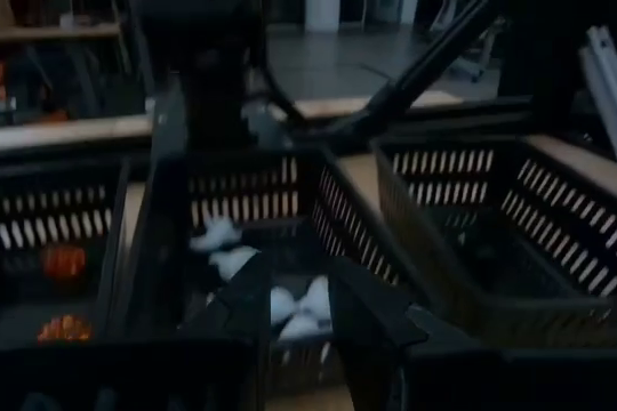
Is the black tray at pixel (522, 240) to the gripper's left or to its right?
=> Right.
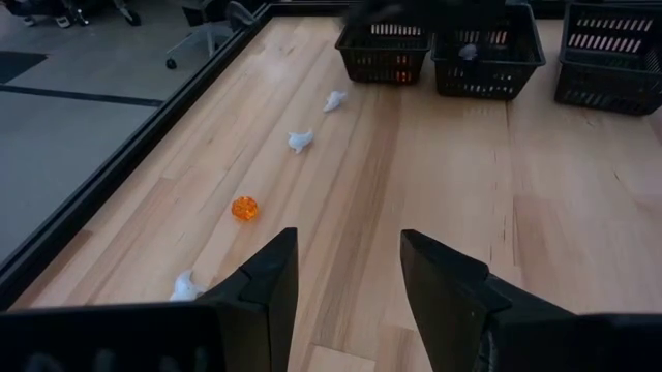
Is the orange ball to the gripper's left or to its right?
=> Left.
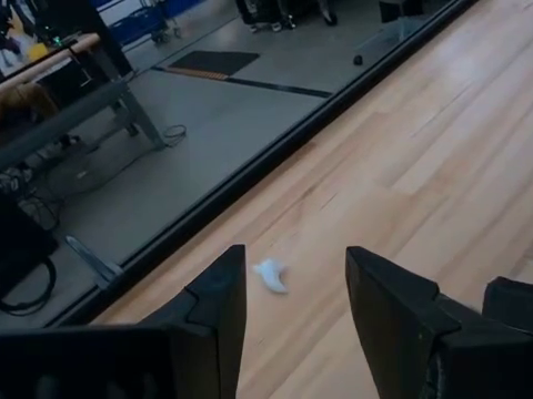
Is the small white ghost to the gripper's left or to its right?
=> Left.
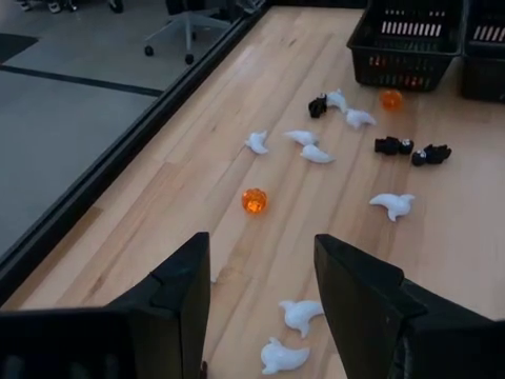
Is the white ghost at pixel (282, 358) to the gripper's left or to its right?
=> Right.
